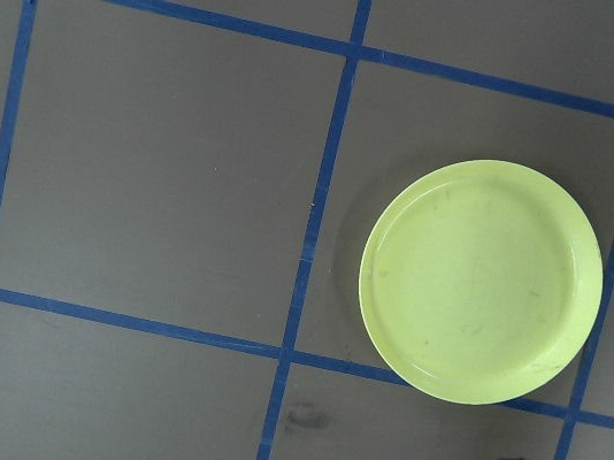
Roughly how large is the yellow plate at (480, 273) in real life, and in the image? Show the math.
Real size ≈ 18.5 cm
Edge pixels: (480, 160), (480, 403)
Size in the image = 403 − 160 = 243 px
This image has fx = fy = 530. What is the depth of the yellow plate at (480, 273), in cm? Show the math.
Distance from the camera = focal length × real size ÷ size in the image = 530 × 18.5 ÷ 243 = 40.3 cm
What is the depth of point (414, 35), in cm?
39.6
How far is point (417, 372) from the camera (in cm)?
41.3
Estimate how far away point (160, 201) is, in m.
0.406
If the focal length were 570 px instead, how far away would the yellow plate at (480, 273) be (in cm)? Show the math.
Distance from the camera = focal length × real size ÷ size in the image = 570 × 18.5 ÷ 243 = 43.4 cm
